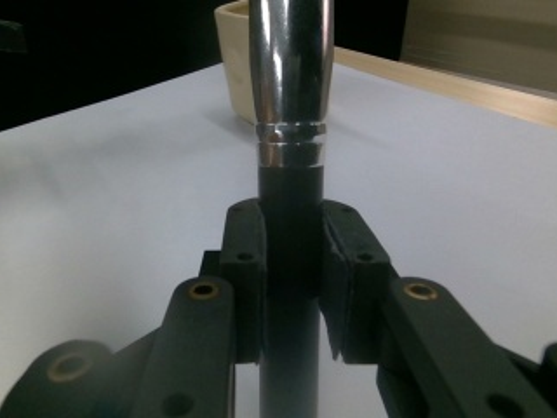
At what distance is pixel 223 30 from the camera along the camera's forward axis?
0.345m

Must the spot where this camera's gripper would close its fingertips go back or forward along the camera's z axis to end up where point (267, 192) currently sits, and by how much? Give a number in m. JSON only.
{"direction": "back", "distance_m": 0.033}

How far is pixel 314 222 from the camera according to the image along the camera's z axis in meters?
0.081

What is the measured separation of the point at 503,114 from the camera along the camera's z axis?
35.4cm

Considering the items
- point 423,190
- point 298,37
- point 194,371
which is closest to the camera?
point 194,371

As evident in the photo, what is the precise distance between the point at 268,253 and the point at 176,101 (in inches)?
17.17

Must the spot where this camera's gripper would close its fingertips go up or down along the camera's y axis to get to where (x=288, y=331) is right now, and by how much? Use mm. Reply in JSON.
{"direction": "down", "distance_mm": 21}

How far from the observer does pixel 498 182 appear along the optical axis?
277mm

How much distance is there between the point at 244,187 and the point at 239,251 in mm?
239

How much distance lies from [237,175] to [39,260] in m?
0.164

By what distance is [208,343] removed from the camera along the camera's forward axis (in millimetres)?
54

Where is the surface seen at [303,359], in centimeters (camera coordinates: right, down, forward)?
(0.6, 3.4, 8.7)

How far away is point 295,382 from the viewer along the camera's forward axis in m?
0.087

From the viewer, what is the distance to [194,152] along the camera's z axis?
36.3cm

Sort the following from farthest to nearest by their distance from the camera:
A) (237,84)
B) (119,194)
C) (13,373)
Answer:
1. (237,84)
2. (119,194)
3. (13,373)

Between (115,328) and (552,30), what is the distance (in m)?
1.490

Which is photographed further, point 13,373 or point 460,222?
point 460,222

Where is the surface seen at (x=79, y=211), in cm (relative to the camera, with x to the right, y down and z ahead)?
(-16.6, 0.2, 30.4)

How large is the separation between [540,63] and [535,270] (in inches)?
53.53

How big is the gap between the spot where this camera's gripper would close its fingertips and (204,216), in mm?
178

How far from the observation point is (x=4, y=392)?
184mm

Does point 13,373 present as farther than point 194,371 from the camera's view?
Yes

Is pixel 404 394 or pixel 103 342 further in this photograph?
pixel 103 342

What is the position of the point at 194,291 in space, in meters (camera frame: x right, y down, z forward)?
(-0.015, 0.014, 0.065)

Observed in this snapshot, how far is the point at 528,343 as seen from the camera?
181 millimetres

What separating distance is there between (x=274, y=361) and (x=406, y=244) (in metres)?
0.172

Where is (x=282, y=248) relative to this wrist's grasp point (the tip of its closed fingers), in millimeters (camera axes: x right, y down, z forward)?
(-1, 2, -31)
